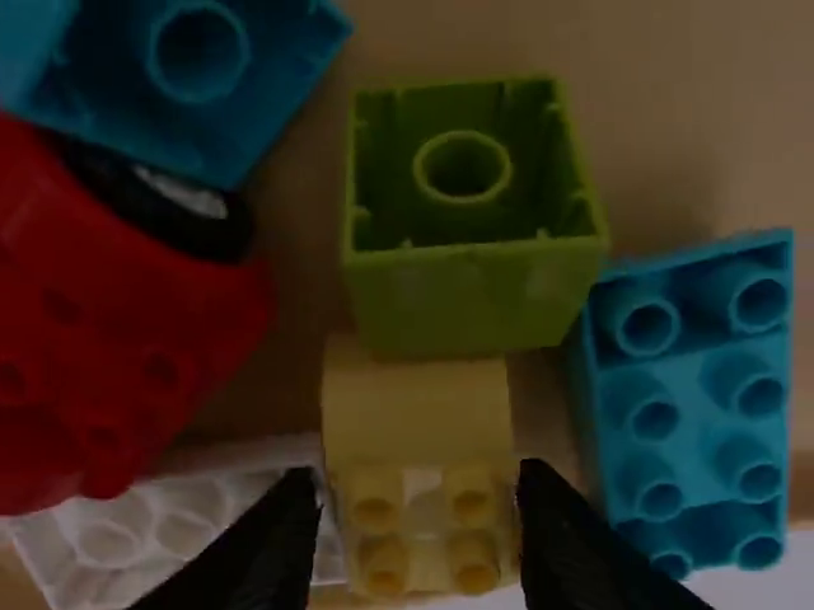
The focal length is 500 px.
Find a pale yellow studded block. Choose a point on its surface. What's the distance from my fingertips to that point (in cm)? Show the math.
Where the fingertips would meet: at (420, 489), depth ~ 9.5 cm
Pale yellow studded block: at (425, 508), depth ~ 8.8 cm
Ahead = object depth - fingertip depth = 8.8 - 9.5 = -0.7 cm
Right of the fingertips ~ 0.1 cm
Down from the fingertips ~ 0.1 cm
Distance = sqrt(ahead**2 + right**2 + down**2) = sqrt((-0.7)**2 + 0.1**2 + 0.1**2) = 0.7 cm
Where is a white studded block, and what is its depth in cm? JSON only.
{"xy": [165, 521], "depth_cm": 9.6}
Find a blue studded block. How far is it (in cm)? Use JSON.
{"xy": [697, 413], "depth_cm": 8.1}
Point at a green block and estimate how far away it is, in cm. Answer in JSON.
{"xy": [471, 285], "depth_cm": 6.4}
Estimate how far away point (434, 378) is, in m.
0.085
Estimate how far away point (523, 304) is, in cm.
6.8
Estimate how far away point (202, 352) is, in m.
0.075
